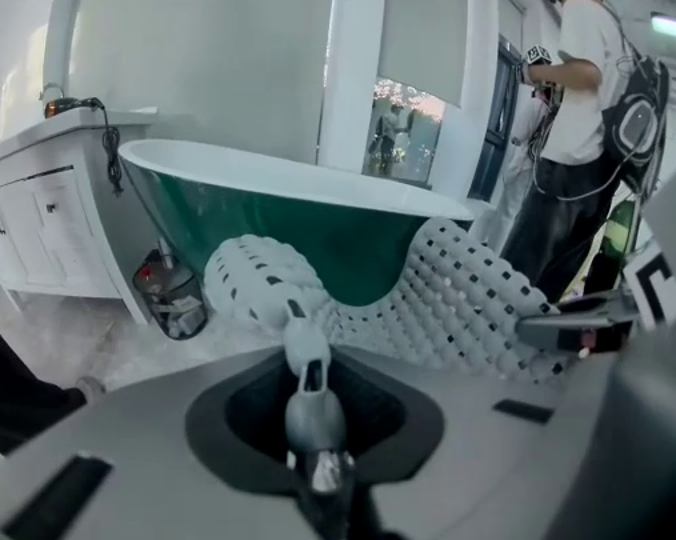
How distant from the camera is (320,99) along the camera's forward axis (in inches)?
33.65

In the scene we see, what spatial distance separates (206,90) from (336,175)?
80.3 cm

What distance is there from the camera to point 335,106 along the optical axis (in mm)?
789

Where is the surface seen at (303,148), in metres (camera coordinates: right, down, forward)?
(-0.183, -0.679, 0.991)

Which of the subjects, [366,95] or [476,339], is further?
[366,95]

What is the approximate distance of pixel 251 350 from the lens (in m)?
0.663

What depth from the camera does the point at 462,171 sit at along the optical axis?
1307 mm

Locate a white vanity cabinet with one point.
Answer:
[32, 226]

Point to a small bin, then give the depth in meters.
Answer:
(170, 296), 0.530 meters

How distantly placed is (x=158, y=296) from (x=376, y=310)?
657 millimetres

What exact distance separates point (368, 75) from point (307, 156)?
547 millimetres

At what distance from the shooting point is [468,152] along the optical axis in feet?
3.969

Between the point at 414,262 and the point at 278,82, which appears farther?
the point at 278,82

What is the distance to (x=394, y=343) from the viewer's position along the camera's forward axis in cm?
31.5

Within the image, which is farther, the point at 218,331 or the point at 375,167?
the point at 375,167

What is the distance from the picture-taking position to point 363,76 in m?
0.730

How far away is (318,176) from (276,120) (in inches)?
15.95

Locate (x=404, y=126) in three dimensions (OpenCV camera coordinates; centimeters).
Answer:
(51.1, -102.1, 122.2)

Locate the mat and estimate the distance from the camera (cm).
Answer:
(459, 299), 23.9 cm

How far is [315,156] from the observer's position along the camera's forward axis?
1043mm
